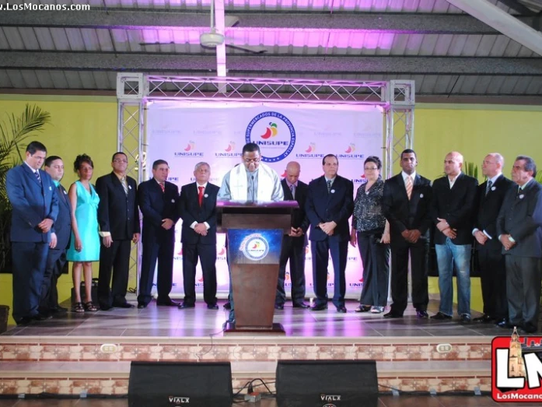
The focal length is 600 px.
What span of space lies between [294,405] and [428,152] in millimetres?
6717

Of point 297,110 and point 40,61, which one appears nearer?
point 297,110

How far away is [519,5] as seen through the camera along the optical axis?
25.3 ft

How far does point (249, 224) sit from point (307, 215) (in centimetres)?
157

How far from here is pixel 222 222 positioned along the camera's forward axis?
473 centimetres

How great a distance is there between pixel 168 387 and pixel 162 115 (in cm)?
406

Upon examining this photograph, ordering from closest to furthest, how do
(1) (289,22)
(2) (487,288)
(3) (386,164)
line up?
(2) (487,288) → (3) (386,164) → (1) (289,22)

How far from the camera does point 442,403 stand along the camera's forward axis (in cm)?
431

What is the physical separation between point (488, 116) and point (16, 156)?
7.47 m

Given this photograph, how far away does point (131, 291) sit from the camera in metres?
6.93

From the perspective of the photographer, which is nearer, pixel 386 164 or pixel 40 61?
pixel 386 164

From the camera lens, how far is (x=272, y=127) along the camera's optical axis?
23.0 feet

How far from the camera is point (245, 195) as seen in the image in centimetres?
513

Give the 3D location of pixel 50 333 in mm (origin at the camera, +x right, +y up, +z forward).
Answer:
(-1769, -1040, 4813)

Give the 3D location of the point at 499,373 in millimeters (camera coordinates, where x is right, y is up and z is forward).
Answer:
(1522, -1133, 3971)

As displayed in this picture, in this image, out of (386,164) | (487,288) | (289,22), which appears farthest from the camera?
(289,22)

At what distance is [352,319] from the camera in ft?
18.5

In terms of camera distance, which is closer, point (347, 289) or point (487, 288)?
point (487, 288)

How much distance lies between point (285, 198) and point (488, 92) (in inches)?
200

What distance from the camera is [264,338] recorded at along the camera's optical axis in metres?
4.71

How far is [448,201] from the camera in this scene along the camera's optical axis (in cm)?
567

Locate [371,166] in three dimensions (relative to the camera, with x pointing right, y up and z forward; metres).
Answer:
(0.98, 0.37, 5.86)

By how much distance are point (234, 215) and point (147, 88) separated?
2.56m
